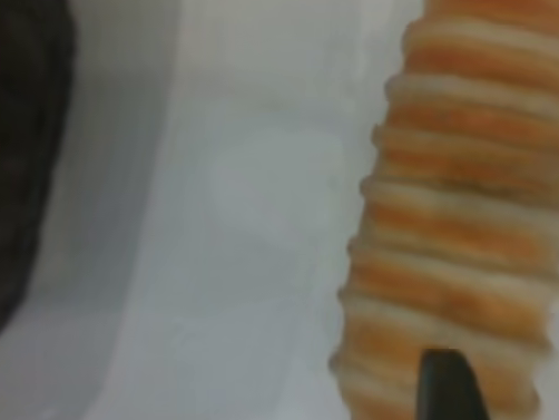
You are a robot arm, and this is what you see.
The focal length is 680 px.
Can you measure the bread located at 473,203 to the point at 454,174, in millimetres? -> 10 mm
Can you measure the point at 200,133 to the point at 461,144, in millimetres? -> 100 mm
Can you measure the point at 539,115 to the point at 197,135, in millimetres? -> 119 mm
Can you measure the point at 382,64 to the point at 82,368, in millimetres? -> 153 mm
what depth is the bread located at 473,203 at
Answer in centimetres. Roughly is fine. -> 18 cm
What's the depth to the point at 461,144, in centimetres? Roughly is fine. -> 19 cm
